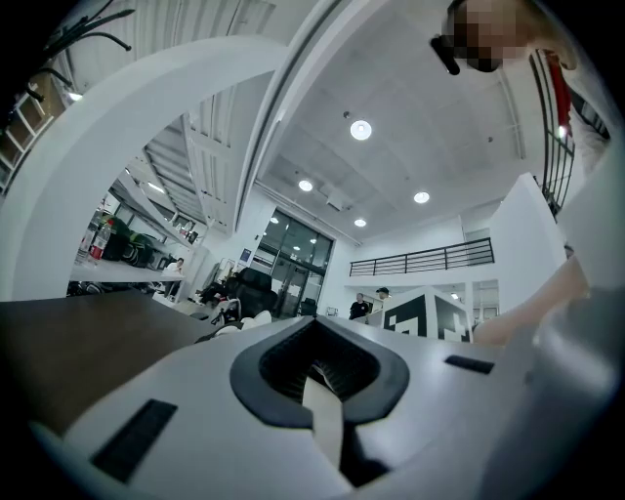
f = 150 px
**Ranking point (289, 173) and point (219, 131) by distance from the camera, which comes out farther?**
Point (289, 173)

**If I'm looking through this camera, how far away is point (203, 194)?**
323 centimetres

**Let me know the depth of point (237, 201).**
287 centimetres

**What distance separates point (229, 300) from point (255, 215)?**
526 centimetres

**Estimate the distance from the camera to point (417, 123).**
293 centimetres

**Length of the straight line joining point (203, 194) and point (219, 131)?**
231 centimetres

**Camera-to-point (229, 300) range?**
101 centimetres

